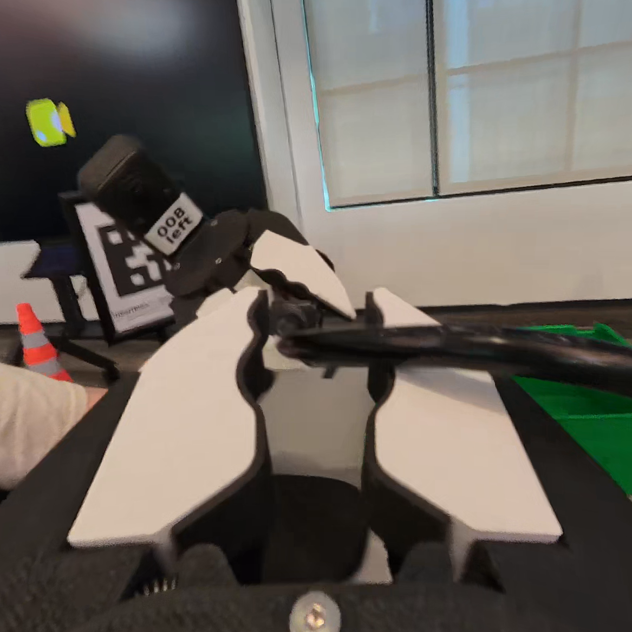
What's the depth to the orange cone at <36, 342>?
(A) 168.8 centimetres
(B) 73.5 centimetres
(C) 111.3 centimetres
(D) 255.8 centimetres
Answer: (A) 168.8 centimetres
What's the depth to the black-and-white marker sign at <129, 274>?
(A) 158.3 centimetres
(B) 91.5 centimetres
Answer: (B) 91.5 centimetres
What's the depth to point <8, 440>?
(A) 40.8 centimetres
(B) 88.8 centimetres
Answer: (A) 40.8 centimetres
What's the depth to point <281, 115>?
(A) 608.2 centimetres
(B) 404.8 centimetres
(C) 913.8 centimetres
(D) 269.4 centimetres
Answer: (D) 269.4 centimetres
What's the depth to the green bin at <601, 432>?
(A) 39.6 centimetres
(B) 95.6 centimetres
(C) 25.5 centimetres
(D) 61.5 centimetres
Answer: (A) 39.6 centimetres
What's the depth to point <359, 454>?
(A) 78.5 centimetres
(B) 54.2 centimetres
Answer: (B) 54.2 centimetres
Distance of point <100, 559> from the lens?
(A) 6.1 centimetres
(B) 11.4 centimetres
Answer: (A) 6.1 centimetres
